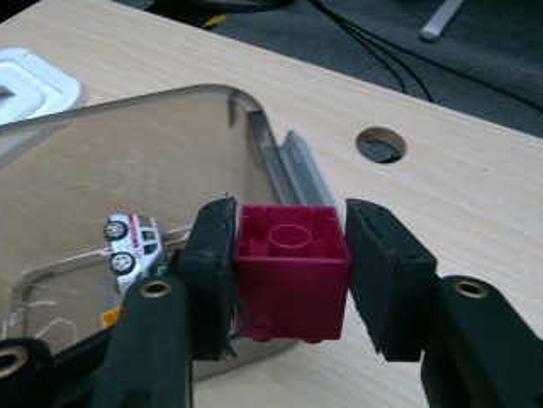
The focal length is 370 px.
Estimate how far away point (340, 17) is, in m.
1.636
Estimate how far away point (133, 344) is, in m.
0.056
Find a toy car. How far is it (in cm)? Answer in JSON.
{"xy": [131, 243], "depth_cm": 26.5}
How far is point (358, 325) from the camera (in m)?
0.272
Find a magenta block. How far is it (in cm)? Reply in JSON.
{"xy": [291, 271], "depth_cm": 9.4}
